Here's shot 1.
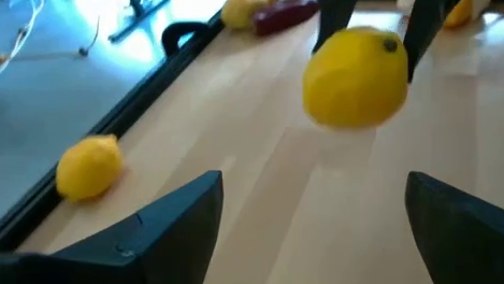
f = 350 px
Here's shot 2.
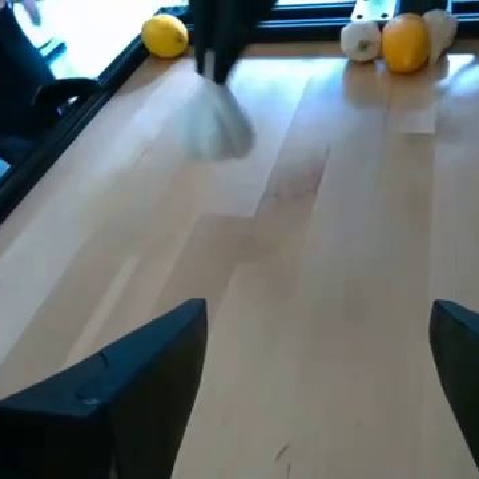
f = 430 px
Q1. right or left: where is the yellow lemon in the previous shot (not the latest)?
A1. Right

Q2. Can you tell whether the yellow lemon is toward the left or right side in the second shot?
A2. Right

